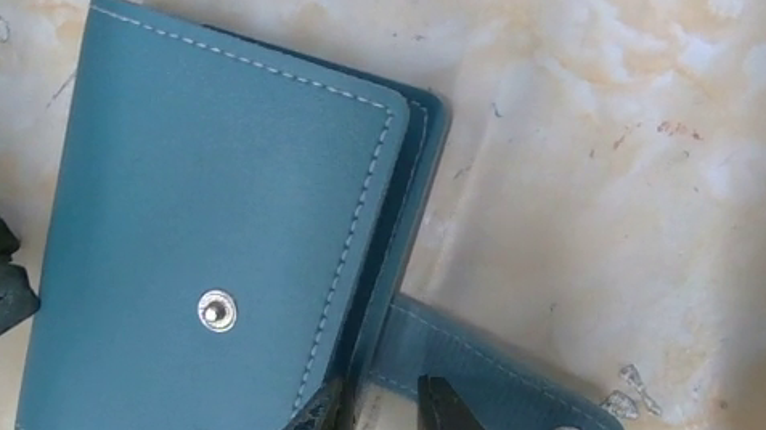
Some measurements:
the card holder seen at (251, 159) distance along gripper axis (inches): 1.1
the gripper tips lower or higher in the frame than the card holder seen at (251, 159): lower
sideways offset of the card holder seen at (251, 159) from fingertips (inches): 1.0 to the left
